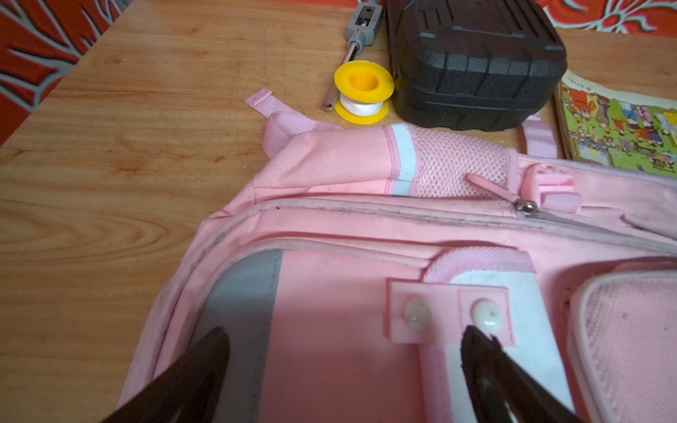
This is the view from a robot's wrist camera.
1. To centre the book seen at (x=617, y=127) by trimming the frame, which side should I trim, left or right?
left
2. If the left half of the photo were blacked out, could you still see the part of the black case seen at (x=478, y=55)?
yes
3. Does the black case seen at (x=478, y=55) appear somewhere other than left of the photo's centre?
yes
